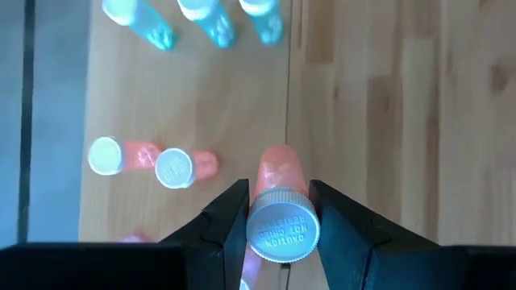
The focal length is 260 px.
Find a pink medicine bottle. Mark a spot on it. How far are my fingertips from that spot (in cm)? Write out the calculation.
Where the fingertips would meet: at (283, 192), depth ≈ 11.0 cm
Pink medicine bottle: at (279, 201), depth ≈ 8.4 cm
Forward = object depth - fingertip depth = 8.4 - 11.0 = -2.6 cm
Right of the fingertips ≈ -0.4 cm
Down from the fingertips ≈ -0.2 cm
Total distance = √(forward² + right² + down²) = √((-2.6)² + (-0.4)² + (-0.2)²) = 2.6 cm
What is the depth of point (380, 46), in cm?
34.2
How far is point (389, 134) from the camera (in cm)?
33.8
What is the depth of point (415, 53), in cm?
33.4
